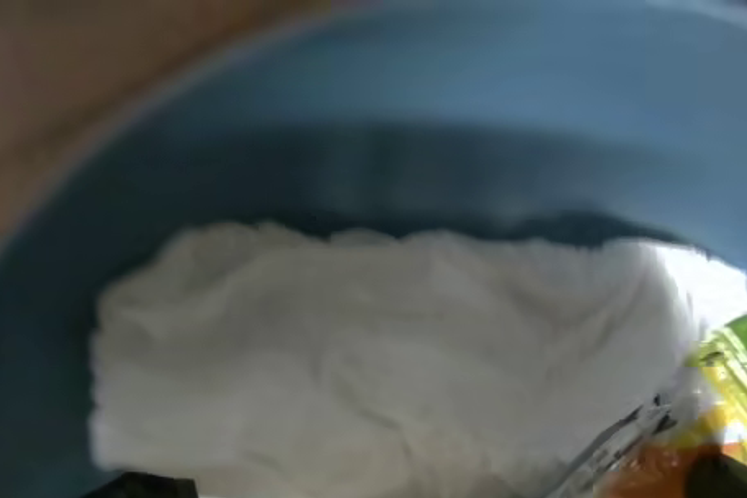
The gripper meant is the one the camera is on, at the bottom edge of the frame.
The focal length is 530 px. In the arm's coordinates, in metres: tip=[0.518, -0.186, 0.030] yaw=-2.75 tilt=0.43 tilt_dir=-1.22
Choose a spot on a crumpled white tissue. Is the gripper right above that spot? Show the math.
Crumpled white tissue: pixel (387, 361)
Spot straight below the gripper: (434, 471)
Error right in the picture ≈ -0.010 m
Error up in the picture ≈ 0.021 m
Picture right, in the arm's axes = (cos(yaw), sin(yaw)) = (cos(-2.75), sin(-2.75)) = (-0.924, -0.382)
Picture up, in the arm's axes = (-sin(yaw), cos(yaw)) = (0.382, -0.924)
Move = error right * picture right + error up * picture up = -0.010 * (-0.924, -0.382) + 0.021 * (0.382, -0.924) = (0.017, -0.016) m
New position = tip + move = (0.518, -0.186) + (0.017, -0.016) = (0.535, -0.202) m
Distance to move = sqrt(0.017^2 + (-0.016)^2) = 0.023 m
Lined up (within 0.02 m)? 0.023 >= 0.02, so no
